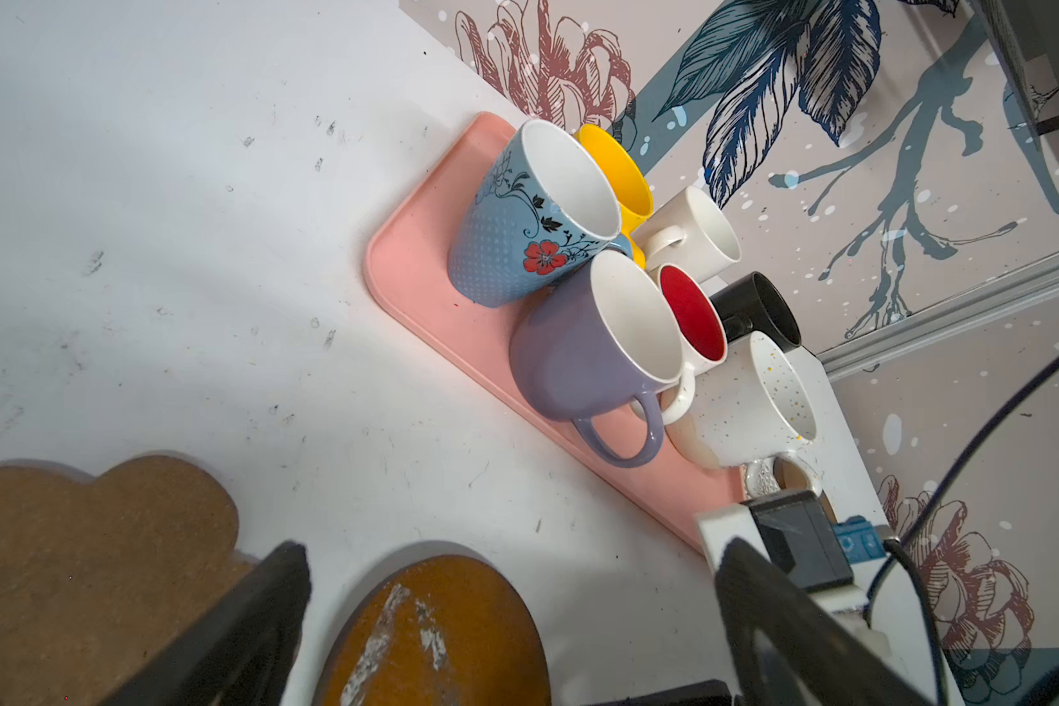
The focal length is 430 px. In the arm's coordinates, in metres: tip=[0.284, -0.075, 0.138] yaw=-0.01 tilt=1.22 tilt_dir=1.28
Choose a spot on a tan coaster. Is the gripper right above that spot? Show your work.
Tan coaster: pixel (437, 643)
Where the gripper would land: (311, 615)
Offset right in the picture ~ 0.052 m
Offset up in the picture ~ -0.008 m
Picture right, in the arm's axes = (cos(yaw), sin(yaw)) = (cos(-0.01), sin(-0.01)) = (1.000, -0.010)
Picture up, in the arm's axes = (-sin(yaw), cos(yaw)) = (0.010, 1.000)
Move = offset right * picture right + offset up * picture up = 0.052 * (1.000, -0.010) + (-0.008) * (0.010, 1.000) = (0.052, -0.009) m
Goal = tip + move = (0.284, -0.075) + (0.052, -0.009) = (0.336, -0.084) m
Distance to move = sqrt(0.052**2 + (-0.009)**2) = 0.053 m
Lined up (within 0.02 m)? 0.053 >= 0.02, so no
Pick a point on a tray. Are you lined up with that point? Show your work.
Tray: pixel (468, 332)
Where the gripper would land: (311, 615)
Offset right in the picture ~ 0.061 m
Offset up in the picture ~ 0.152 m
Picture right, in the arm's axes = (cos(yaw), sin(yaw)) = (cos(-0.01), sin(-0.01)) = (1.000, -0.010)
Picture up, in the arm's axes = (-sin(yaw), cos(yaw)) = (0.010, 1.000)
Move = offset right * picture right + offset up * picture up = 0.061 * (1.000, -0.010) + 0.152 * (0.010, 1.000) = (0.063, 0.151) m
Goal = tip + move = (0.284, -0.075) + (0.063, 0.151) = (0.347, 0.076) m
Distance to move = sqrt(0.063**2 + 0.151**2) = 0.164 m
Lined up (within 0.02 m)? 0.164 >= 0.02, so no
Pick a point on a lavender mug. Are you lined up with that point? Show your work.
Lavender mug: pixel (596, 354)
Where the gripper would land: (311, 615)
Offset right in the picture ~ 0.104 m
Offset up in the picture ~ 0.115 m
Picture right, in the arm's axes = (cos(yaw), sin(yaw)) = (cos(-0.01), sin(-0.01)) = (1.000, -0.010)
Picture up, in the arm's axes = (-sin(yaw), cos(yaw)) = (0.010, 1.000)
Move = offset right * picture right + offset up * picture up = 0.104 * (1.000, -0.010) + 0.115 * (0.010, 1.000) = (0.105, 0.114) m
Goal = tip + move = (0.284, -0.075) + (0.105, 0.114) = (0.389, 0.039) m
Distance to move = sqrt(0.105**2 + 0.114**2) = 0.155 m
Lined up (within 0.02 m)? 0.155 >= 0.02, so no
